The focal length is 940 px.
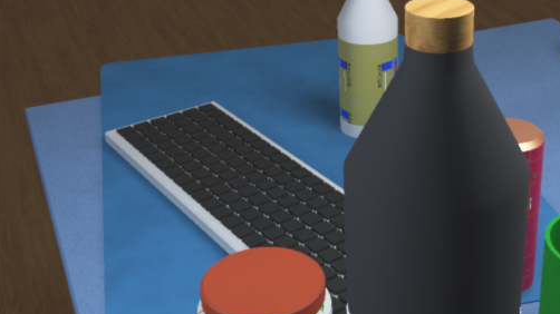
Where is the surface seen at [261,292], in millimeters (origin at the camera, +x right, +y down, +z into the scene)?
(-11, 83, 583)

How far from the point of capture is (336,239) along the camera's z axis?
783 mm

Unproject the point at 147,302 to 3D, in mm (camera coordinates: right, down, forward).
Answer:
(-104, 114, 751)

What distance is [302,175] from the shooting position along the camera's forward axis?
886mm

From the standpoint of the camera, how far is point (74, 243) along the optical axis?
0.84 meters

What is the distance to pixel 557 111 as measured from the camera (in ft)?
3.35

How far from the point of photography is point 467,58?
1.323ft

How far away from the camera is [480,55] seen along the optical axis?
118.4 centimetres

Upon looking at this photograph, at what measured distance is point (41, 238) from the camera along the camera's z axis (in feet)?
8.29

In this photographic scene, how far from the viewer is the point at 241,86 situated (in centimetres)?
112.9

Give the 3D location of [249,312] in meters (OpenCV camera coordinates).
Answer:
(-0.018, 0.093, 0.565)

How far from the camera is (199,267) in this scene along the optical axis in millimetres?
789
